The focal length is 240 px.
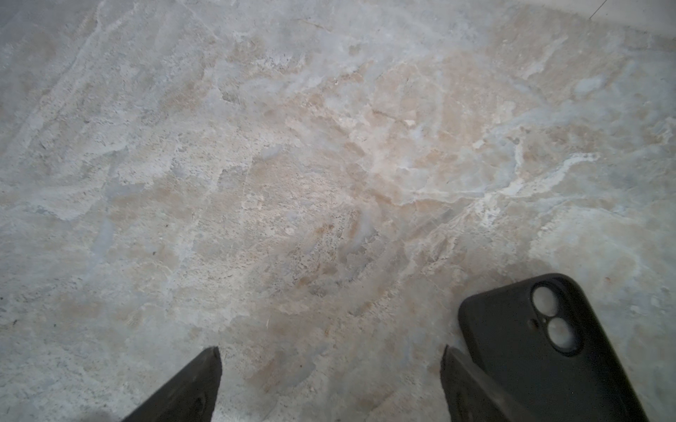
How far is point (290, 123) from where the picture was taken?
0.18 meters

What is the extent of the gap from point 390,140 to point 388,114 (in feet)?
0.07

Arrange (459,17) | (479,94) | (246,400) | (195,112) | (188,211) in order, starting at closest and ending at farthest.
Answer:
(246,400) → (188,211) → (195,112) → (479,94) → (459,17)

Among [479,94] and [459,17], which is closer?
[479,94]

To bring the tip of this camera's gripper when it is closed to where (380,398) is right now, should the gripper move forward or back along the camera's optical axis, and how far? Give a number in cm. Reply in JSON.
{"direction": "forward", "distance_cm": 3.4}

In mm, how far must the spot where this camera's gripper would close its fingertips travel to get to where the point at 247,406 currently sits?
62

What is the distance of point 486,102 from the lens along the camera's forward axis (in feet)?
0.64

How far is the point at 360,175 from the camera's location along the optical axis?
0.17 m

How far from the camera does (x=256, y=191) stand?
16.0 centimetres

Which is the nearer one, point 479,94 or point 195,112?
point 195,112

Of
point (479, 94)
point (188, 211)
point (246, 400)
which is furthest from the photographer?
point (479, 94)

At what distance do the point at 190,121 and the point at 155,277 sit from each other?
106 millimetres

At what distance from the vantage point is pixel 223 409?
4.84 inches

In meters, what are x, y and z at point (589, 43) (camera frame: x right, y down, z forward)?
(0.249, -0.164, 0.225)

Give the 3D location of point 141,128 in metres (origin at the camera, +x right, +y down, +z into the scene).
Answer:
(-0.132, -0.067, 0.170)

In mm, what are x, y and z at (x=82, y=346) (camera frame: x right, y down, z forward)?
(-133, 60, 128)

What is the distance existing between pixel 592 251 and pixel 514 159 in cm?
7.7

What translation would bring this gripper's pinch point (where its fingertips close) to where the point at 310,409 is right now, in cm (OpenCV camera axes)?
(-0.7, 3.9, 3.1)

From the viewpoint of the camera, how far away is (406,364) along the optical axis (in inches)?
5.29

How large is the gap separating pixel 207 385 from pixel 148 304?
8.2cm

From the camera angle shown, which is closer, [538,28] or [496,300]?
[496,300]

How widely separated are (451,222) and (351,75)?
137mm

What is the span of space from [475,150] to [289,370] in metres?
0.19

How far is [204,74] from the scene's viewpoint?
18.8cm

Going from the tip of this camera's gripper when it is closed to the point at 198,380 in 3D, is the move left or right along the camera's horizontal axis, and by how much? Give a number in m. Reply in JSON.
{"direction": "left", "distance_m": 0.040}

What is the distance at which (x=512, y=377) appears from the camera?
0.13m

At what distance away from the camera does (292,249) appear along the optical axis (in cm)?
15.0
